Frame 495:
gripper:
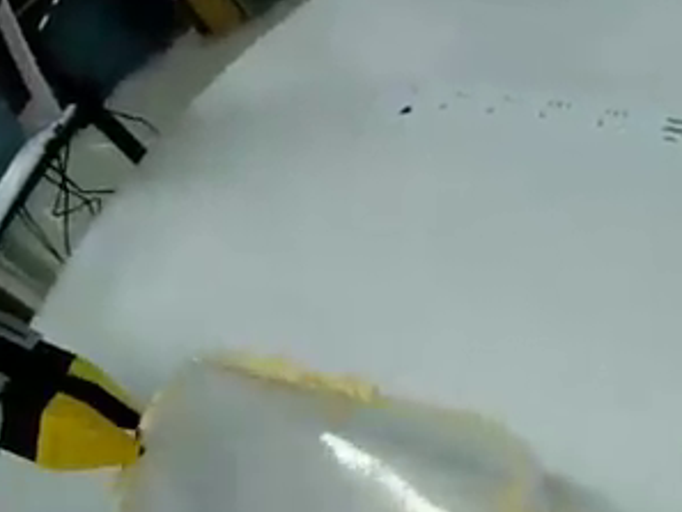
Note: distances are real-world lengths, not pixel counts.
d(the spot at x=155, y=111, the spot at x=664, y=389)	177.3 inches
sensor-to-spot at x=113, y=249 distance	22.2 inches
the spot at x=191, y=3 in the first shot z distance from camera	179.9 inches
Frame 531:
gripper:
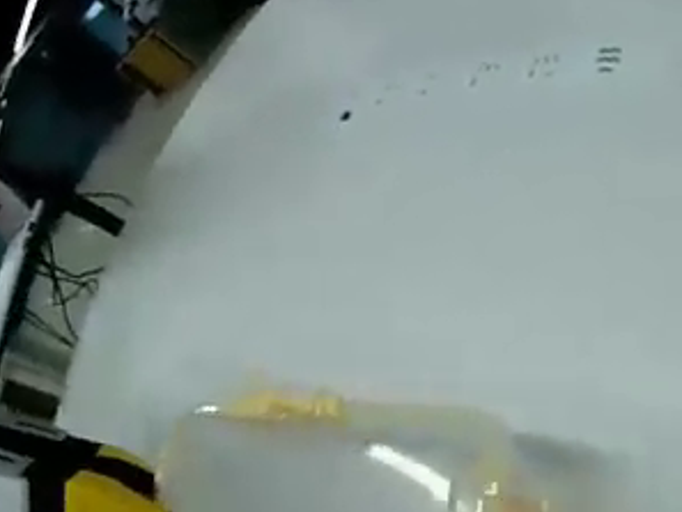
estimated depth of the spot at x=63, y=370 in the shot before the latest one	8.4 inches
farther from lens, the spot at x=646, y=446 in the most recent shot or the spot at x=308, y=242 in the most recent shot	the spot at x=308, y=242 in the most recent shot
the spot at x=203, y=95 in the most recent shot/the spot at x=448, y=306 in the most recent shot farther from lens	the spot at x=203, y=95 in the most recent shot
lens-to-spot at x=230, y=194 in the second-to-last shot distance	18.1 inches
